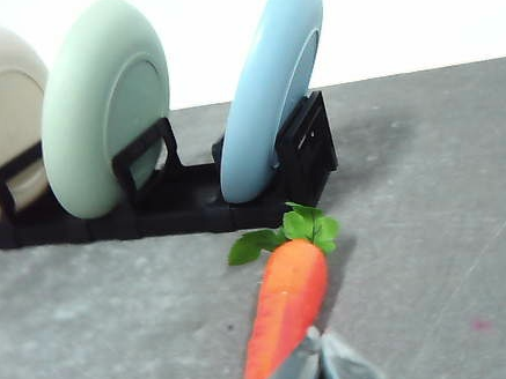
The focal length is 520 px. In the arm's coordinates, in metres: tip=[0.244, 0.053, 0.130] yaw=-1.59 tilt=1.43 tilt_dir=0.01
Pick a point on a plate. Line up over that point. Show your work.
Plate: at (108, 84)
Spot straight below the gripper: below the picture
Error right in the picture ≈ -0.166 m
Error up in the picture ≈ 0.316 m
Picture right, in the arm's axes = (cos(yaw), sin(yaw)) = (cos(-1.59), sin(-1.59)) = (-0.019, -1.000)
Picture up, in the arm's axes = (-sin(yaw), cos(yaw)) = (1.000, -0.019)
Move = error right × picture right + error up × picture up = -0.166 × (-0.019, -1.000) + 0.316 × (1.000, -0.019) = (0.319, 0.160) m
Goal = tip + move = (0.244, 0.053) + (0.319, 0.160) = (0.563, 0.213) m
Length of the move = √(0.319² + 0.160²) = 0.357 m
Lined up before the move (within 0.02 m)? 0.357 ≥ 0.02, so no
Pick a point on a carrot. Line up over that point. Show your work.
Carrot: at (295, 275)
Spot straight below the gripper: below the picture
Error right in the picture ≈ -0.032 m
Error up in the picture ≈ 0.168 m
Picture right, in the arm's axes = (cos(yaw), sin(yaw)) = (cos(-1.59), sin(-1.59)) = (-0.019, -1.000)
Picture up, in the arm's axes = (-sin(yaw), cos(yaw)) = (1.000, -0.019)
Move = error right × picture right + error up × picture up = -0.032 × (-0.019, -1.000) + 0.168 × (1.000, -0.019) = (0.169, 0.029) m
Goal = tip + move = (0.244, 0.053) + (0.169, 0.029) = (0.413, 0.082) m
Length of the move = √(0.169² + 0.029²) = 0.171 m
Lined up before the move (within 0.02 m)? 0.171 ≥ 0.02, so no
